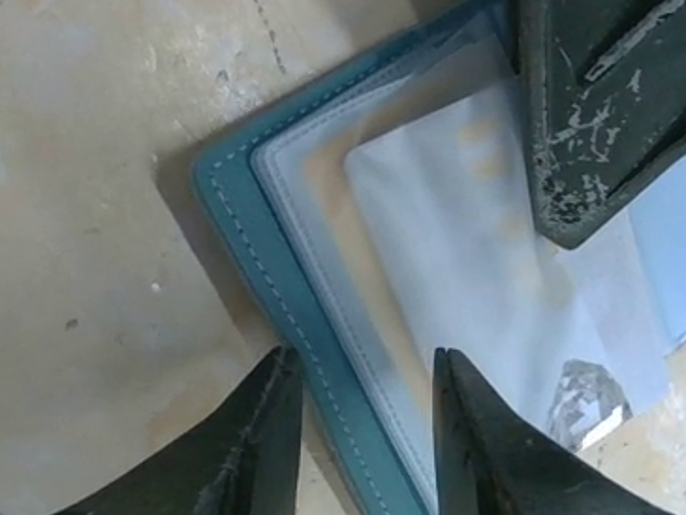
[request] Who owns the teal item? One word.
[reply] Unknown
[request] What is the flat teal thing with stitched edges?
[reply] It looks like a wallet or card holder with clear sleeves.
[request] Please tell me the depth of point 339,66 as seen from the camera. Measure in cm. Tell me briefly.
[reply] Somewhere near 15.9 cm.
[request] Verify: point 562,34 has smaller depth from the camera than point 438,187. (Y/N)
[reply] Y
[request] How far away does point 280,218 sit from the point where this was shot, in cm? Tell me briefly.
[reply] Around 14.8 cm.
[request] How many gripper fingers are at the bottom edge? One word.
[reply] Two
